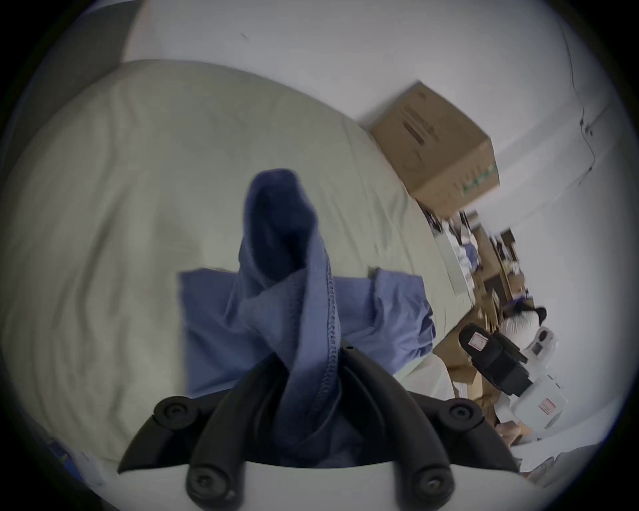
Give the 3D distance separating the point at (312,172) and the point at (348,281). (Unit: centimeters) 25 cm.
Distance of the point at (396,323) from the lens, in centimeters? 31 cm.
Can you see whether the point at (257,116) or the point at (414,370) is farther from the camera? The point at (257,116).
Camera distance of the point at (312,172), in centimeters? 40 cm.
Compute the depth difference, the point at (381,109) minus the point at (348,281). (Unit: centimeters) 60 cm.
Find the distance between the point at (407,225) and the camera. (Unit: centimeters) 58 cm.
